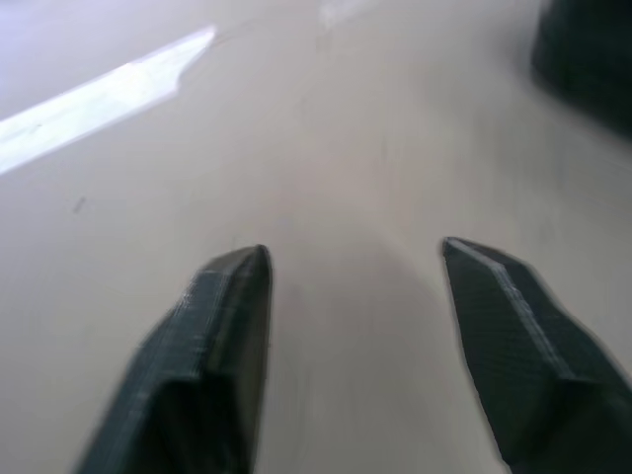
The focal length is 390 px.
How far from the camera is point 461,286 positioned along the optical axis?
0.09m

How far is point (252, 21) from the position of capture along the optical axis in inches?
9.84

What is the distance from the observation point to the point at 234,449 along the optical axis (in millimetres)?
63

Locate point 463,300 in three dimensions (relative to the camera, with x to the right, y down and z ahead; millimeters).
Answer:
(33, 14, 87)

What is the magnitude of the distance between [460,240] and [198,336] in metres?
0.07

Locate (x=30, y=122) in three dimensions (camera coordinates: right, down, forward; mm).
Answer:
(-176, -71, 238)

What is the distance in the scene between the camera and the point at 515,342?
2.55 inches

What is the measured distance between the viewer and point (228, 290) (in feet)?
0.22

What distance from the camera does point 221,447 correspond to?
6.1 cm

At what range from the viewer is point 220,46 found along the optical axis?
24.2 centimetres

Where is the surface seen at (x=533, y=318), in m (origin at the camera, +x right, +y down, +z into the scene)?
(0.035, 0.013, 0.063)

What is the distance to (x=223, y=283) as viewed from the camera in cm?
7.0

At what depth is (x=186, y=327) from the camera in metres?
0.06

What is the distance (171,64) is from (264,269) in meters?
0.21

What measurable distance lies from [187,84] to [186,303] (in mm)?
198

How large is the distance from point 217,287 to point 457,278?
55 mm

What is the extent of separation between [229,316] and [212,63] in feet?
0.70
